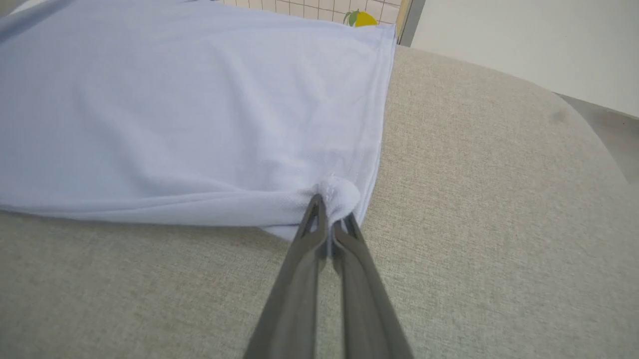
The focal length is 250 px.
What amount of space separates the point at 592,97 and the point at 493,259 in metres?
1.154

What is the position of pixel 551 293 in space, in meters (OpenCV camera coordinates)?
(0.150, 0.074, 0.151)

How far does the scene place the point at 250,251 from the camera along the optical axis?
150 mm

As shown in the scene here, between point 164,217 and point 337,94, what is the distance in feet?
0.568

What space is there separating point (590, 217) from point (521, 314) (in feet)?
0.410

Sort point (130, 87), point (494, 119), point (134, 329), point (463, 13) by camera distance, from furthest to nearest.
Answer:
1. point (463, 13)
2. point (494, 119)
3. point (130, 87)
4. point (134, 329)

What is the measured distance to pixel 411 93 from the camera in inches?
10.31

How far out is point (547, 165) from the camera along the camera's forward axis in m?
0.223

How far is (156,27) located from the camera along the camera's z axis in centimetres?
27.9

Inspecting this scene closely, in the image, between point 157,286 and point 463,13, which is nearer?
point 157,286

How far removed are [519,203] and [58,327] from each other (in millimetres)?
311

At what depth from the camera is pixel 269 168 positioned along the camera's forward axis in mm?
172

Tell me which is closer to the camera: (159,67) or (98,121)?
(98,121)

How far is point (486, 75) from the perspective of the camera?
1.073ft

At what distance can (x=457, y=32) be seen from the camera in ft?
2.720

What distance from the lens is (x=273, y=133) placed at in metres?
0.195

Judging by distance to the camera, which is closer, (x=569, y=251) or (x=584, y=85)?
(x=569, y=251)

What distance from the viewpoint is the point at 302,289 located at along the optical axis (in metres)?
0.064

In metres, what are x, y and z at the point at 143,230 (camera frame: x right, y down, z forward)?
(-0.108, 0.032, 0.151)

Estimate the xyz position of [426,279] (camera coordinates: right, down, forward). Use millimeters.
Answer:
(66, 61, 148)

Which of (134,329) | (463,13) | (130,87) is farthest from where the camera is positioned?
(463,13)

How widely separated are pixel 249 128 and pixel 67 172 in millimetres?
127

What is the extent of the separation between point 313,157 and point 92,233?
0.149 m
